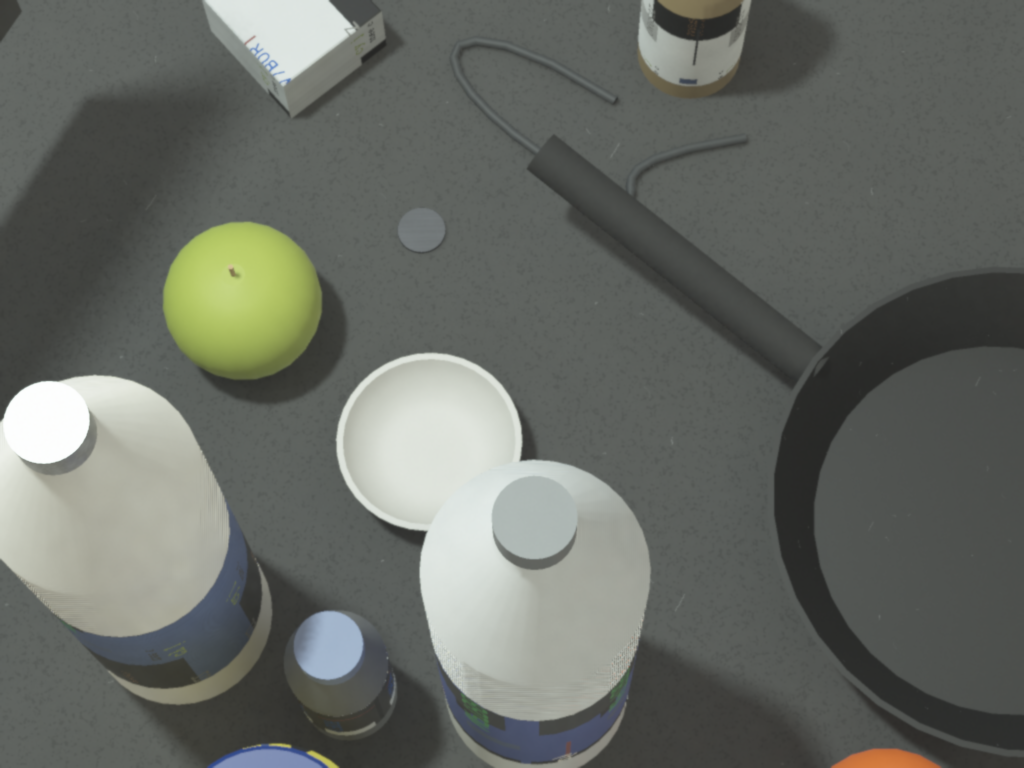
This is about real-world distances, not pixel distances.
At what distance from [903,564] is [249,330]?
0.336 meters

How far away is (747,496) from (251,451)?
247 mm

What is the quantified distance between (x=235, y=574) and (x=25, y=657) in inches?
6.73

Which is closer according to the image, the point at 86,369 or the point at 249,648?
the point at 249,648

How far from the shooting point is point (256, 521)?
1093mm

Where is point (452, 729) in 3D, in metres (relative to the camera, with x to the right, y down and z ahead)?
(-0.028, 0.165, 1.059)

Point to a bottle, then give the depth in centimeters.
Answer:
(341,674), 95.6 centimeters

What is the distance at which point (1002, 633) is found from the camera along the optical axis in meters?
1.067

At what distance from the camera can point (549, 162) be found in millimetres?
1073

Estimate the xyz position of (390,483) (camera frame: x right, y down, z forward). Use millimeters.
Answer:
(-60, 49, 1093)

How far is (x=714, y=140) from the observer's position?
115.0cm

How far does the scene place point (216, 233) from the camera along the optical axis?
107.4cm

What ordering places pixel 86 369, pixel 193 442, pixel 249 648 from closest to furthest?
pixel 193 442 < pixel 249 648 < pixel 86 369

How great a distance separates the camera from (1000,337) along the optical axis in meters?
1.109

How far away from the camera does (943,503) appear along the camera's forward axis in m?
1.087

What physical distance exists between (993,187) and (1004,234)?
26 millimetres

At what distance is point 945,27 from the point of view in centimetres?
117.4

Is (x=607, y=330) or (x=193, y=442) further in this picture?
(x=607, y=330)
